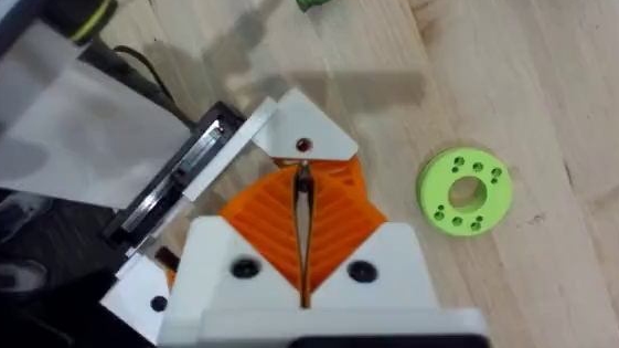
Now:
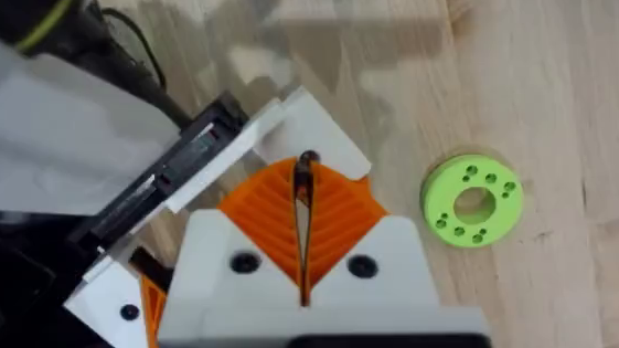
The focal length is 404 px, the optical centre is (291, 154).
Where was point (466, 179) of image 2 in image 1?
[455, 170]
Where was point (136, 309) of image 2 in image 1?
[164, 300]
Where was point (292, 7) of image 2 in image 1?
[278, 34]
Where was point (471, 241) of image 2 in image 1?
[470, 229]
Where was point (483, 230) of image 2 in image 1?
[480, 217]
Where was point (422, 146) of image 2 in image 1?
[410, 145]
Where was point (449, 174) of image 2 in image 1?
[439, 166]
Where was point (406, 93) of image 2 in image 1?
[389, 98]
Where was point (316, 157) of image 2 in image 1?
[308, 144]
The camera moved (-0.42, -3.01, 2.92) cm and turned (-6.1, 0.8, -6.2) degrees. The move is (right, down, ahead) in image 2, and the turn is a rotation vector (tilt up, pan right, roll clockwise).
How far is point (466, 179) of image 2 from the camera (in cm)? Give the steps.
In image 1: (455, 170)
Lens distortion: small
Without the rotation = (455, 170) rotated by (6.1, -0.8, 6.2) degrees = (448, 144)
Shift in y = 144 − 179 = -35 px
Pixels from centre = 144 − 154 = -10 px
Depth = (focal length × move down − pixels from centre × move ahead) / shift = (404 × (-3.01) − (-10) × 2.92) / (-35) = (-1216.04 − (-29.2)) / (-35) = -1186.84 / (-35) = 33.9 cm
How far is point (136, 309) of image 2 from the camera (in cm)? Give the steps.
In image 1: (164, 300)
Lens distortion: small
Without the rotation = (164, 300) rotated by (6.1, -0.8, 6.2) degrees = (149, 239)
Shift in y = 239 − 309 = -70 px
Pixels from centre = 239 − 154 = 85 px
Depth = (focal length × move down − pixels from centre × move ahead) / shift = (404 × (-3.01) − 85 × 2.92) / (-70) = (-1216.04 − 248.2) / (-70) = -1464.24 / (-70) = 20.9 cm
